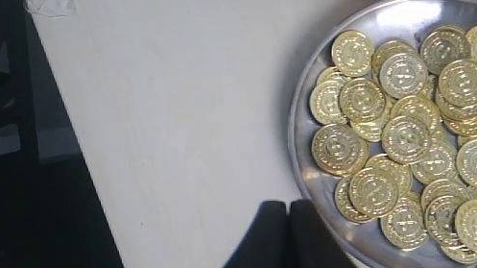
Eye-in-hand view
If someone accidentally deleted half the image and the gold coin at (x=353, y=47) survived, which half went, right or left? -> left
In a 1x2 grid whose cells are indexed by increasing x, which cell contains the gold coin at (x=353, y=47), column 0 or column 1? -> column 1
